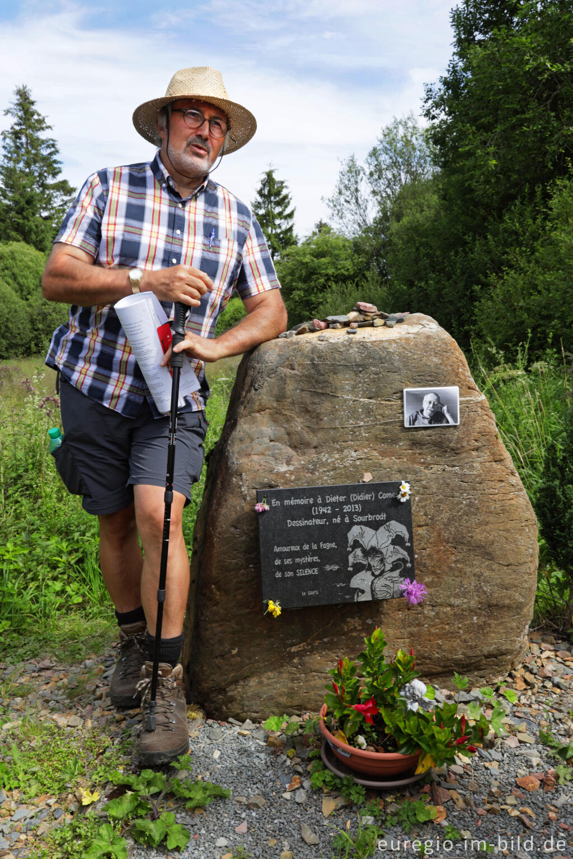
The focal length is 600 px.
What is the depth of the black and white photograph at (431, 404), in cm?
270.5
